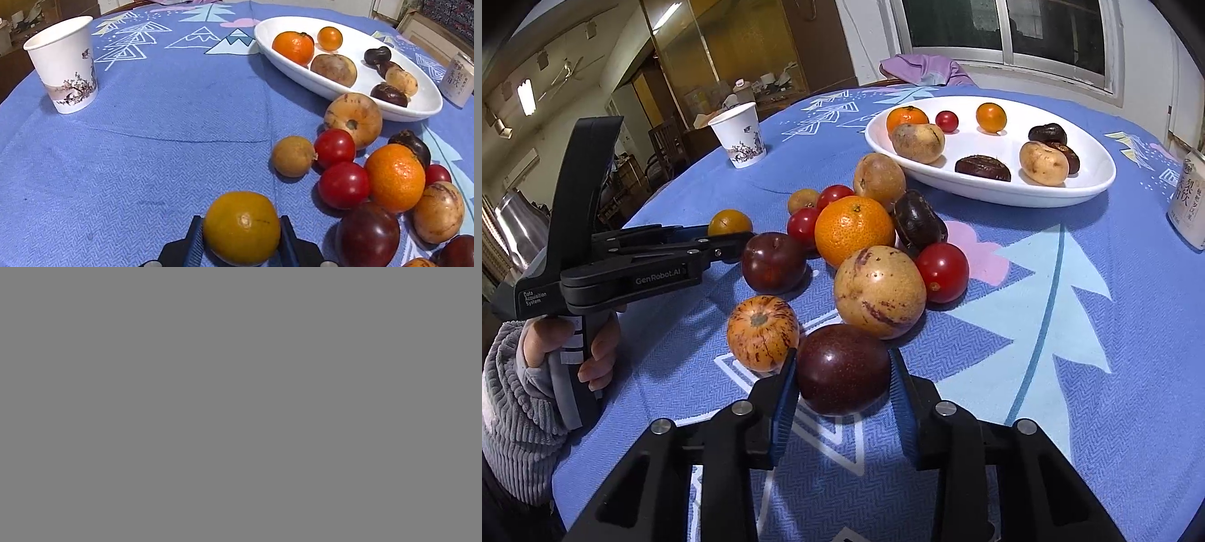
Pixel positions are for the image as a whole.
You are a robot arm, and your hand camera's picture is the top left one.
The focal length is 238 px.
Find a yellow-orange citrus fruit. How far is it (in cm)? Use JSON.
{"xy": [242, 229], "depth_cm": 9.6}
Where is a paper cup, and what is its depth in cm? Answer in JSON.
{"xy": [64, 64], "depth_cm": 15.3}
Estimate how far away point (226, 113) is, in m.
0.20
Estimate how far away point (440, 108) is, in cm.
18.2
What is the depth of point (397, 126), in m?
0.21
